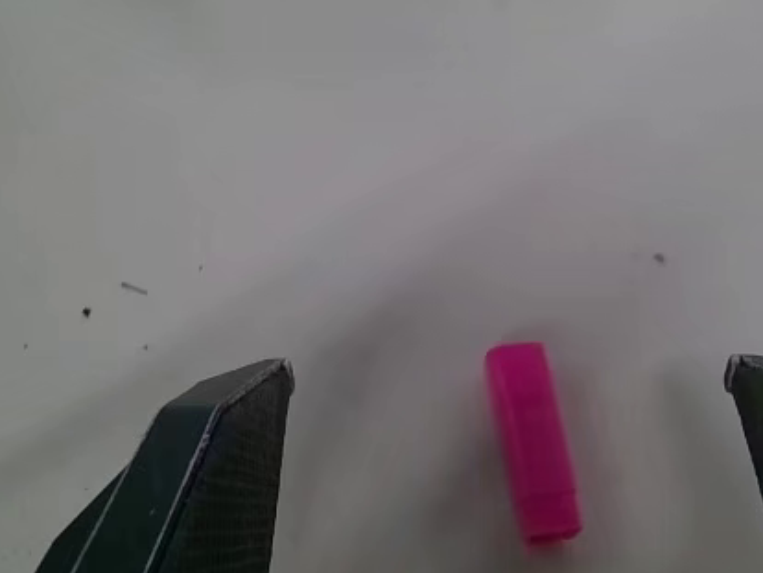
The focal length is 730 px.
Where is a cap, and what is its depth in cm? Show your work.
Pixel: (531, 443)
Edges: (511, 343), (556, 545)
Size in the image = √((556 − 511)² + (545 − 343)²) = 207 px
Actual size ≈ 3.4 cm
Depth = focal length × actual size ÷ size in the image = 730 × 3.4 ÷ 207 = 12.0 cm
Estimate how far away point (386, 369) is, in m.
0.132
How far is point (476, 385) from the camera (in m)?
0.129
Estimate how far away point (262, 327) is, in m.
0.139
